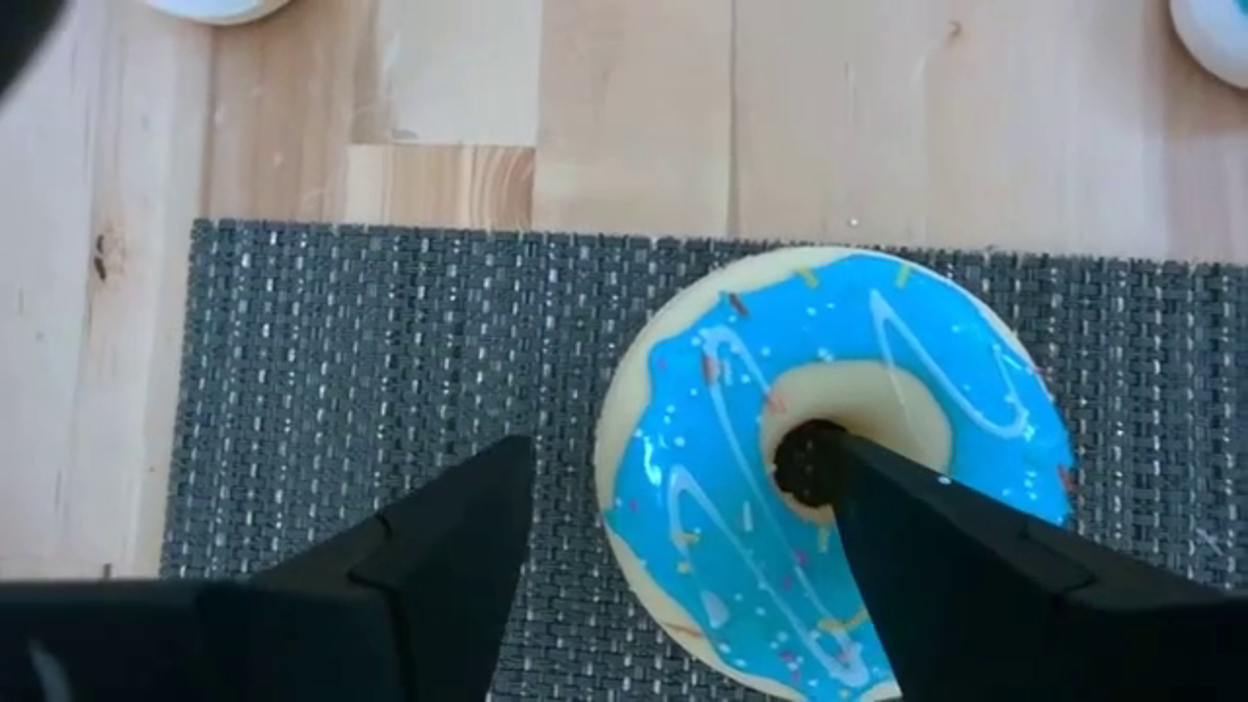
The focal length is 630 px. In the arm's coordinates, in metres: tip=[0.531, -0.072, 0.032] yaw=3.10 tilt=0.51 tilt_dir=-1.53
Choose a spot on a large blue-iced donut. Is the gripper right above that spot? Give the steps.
Large blue-iced donut: at (751, 527)
Going straight down, the gripper lands at: (686, 468)
Offset right in the picture ≈ 0.010 m
Offset up in the picture ≈ -0.011 m
Picture right, in the arm's axes = (cos(yaw), sin(yaw)) = (cos(3.10), sin(3.10)) = (-0.999, 0.042)
Picture up, in the arm's axes = (-sin(yaw), cos(yaw)) = (-0.042, -0.999)
Move = offset right * picture right + offset up * picture up = 0.010 * (-0.999, 0.042) + (-0.011) * (-0.042, -0.999) = (-0.010, 0.011) m
Target = tip + move = (0.531, -0.072) + (-0.010, 0.011) = (0.521, -0.061) m
Distance to move = sqrt((-0.010)^2 + 0.011^2) = 0.015 m
Lined up (within 0.02 m)? 0.015 < 0.02, so yes
